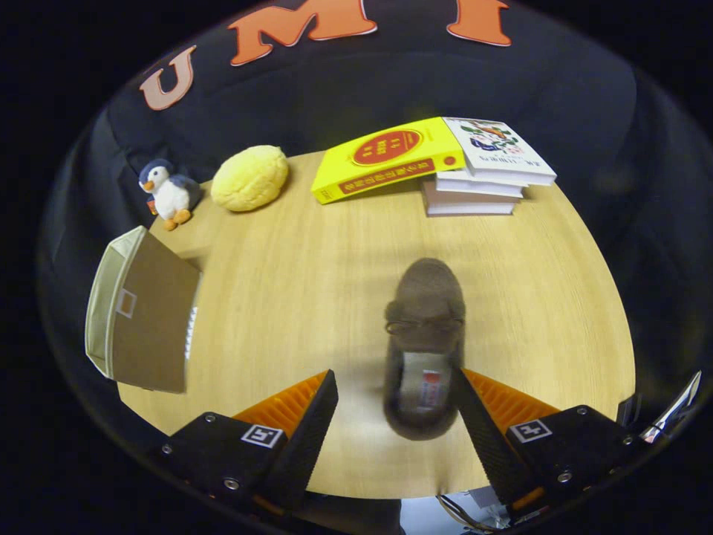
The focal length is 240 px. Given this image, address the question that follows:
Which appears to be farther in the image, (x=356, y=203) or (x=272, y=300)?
(x=356, y=203)

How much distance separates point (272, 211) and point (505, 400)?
512mm

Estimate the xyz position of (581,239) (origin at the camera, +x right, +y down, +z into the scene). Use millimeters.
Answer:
(381, -63, 283)

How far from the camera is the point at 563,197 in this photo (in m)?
0.339

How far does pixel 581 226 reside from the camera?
0.969 feet

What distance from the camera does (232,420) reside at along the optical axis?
73 mm

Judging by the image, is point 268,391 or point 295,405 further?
point 268,391

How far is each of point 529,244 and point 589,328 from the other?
0.179m

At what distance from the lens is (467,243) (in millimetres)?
338

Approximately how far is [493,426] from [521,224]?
37.5 centimetres

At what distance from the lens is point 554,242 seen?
0.297m

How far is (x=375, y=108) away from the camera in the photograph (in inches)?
19.08

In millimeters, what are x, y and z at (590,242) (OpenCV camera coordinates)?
(399, -58, 274)

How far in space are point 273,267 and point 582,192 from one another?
0.933 m

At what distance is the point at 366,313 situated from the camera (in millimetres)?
319

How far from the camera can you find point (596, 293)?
227 mm

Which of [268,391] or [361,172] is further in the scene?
[361,172]

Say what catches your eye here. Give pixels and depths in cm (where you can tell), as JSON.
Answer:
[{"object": "brown furry shoe", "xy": [425, 327]}, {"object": "yellow plush bun", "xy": [252, 179], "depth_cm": 41.6}, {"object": "yellow book", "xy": [387, 158], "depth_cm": 37.4}, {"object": "small penguin toy", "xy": [167, 193]}, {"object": "storage box", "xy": [139, 316]}, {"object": "wooden table", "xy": [298, 282], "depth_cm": 37.0}]
